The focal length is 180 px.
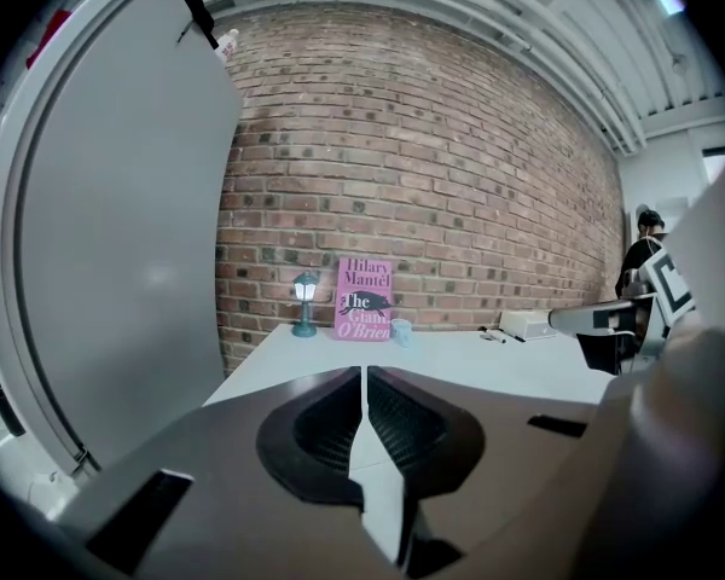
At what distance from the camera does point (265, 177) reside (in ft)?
1.594

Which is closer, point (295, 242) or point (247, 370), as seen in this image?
point (247, 370)

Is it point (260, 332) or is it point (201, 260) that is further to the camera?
point (260, 332)

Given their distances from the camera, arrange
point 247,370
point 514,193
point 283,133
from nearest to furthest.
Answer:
point 247,370 → point 283,133 → point 514,193

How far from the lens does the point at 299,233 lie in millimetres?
533

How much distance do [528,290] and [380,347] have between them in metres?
0.760

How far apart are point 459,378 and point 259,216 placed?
27.88 inches

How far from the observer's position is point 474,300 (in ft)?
2.112

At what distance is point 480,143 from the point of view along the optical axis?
53.4cm

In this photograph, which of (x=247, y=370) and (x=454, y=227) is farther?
(x=454, y=227)

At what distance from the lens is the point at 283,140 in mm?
468

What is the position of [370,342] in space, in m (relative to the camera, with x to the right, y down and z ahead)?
(0.022, 0.151, 0.513)

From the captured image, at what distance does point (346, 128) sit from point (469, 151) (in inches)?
18.73

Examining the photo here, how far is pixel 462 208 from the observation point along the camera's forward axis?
0.575 metres

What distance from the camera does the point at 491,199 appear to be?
582mm

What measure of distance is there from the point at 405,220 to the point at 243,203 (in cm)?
53.6

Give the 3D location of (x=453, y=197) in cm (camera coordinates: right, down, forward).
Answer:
(32.7, -32.8, 56.6)

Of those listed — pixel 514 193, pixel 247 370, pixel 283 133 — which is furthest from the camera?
pixel 514 193

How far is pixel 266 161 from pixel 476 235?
0.785m

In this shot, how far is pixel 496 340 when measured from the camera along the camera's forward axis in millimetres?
557

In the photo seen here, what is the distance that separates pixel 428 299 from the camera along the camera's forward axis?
0.619 meters

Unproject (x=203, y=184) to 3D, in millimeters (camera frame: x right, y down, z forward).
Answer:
(-416, -271, 340)

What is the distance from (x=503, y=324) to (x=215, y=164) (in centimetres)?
114.8
